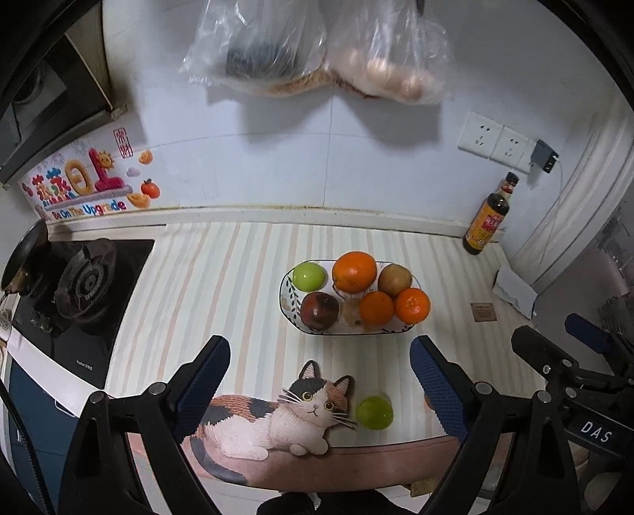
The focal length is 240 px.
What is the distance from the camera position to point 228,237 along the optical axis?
0.554 metres

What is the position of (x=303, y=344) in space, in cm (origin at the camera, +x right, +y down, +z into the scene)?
(-2.8, 13.4, 41.6)

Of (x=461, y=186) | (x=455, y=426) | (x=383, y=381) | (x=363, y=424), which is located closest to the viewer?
(x=455, y=426)

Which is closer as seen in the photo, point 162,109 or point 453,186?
point 162,109

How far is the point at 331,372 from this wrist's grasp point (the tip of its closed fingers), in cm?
29.6

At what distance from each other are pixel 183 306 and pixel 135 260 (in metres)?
0.222

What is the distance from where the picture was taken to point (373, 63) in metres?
0.217

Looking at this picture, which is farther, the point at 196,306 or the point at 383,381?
the point at 196,306

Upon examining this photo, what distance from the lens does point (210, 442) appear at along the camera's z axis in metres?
0.296

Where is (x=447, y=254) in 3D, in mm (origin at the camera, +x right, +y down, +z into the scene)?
(329, -38, 561)

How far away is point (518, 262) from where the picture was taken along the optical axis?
54.7cm

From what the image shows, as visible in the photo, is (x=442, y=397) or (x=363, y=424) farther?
(x=363, y=424)

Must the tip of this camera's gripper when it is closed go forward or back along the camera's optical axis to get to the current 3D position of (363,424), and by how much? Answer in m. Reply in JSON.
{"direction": "forward", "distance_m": 0.182}

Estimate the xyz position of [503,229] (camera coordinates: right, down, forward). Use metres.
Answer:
(0.560, -0.120, 0.575)

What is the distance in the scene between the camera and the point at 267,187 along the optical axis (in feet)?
1.684

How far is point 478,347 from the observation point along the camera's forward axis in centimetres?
41.6

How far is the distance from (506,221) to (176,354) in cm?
88.9

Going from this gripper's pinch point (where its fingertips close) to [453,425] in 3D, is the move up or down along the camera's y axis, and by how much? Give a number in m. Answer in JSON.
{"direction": "down", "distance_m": 0.021}

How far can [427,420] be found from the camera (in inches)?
13.18

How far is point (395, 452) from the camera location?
11.93 inches

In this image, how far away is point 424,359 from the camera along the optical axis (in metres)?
0.097

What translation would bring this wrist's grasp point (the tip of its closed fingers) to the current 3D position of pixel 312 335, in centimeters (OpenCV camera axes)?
(-1.2, 8.5, 29.7)

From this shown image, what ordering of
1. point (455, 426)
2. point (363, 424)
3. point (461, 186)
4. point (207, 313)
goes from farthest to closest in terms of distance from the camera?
point (461, 186) → point (207, 313) → point (363, 424) → point (455, 426)

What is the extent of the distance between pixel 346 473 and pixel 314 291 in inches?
12.37

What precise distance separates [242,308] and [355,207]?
1.115 ft

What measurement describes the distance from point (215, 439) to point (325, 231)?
495 millimetres

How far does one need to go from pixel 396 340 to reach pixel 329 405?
0.170 m
